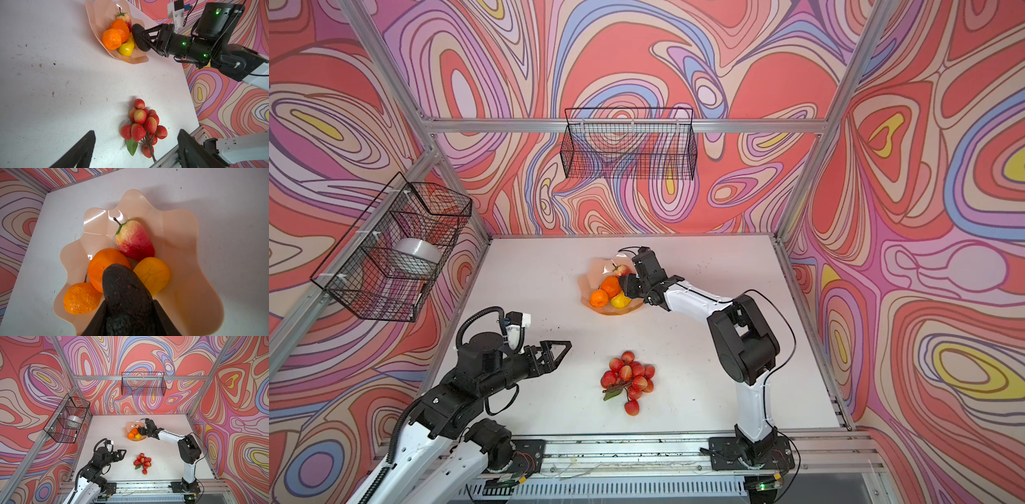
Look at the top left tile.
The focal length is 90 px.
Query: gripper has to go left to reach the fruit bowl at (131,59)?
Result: Yes.
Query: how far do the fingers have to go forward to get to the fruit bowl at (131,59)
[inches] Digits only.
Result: 11.5
